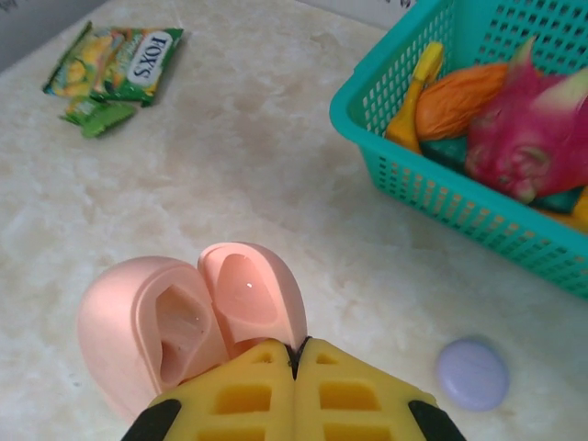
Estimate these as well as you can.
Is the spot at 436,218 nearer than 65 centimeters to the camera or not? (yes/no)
Yes
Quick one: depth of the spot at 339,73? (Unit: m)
0.447 meters
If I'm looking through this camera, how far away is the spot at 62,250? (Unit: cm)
36.2 centimeters
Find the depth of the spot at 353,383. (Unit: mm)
69 millimeters
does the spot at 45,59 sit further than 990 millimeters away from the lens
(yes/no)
No
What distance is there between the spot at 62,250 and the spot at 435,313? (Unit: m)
0.360 meters
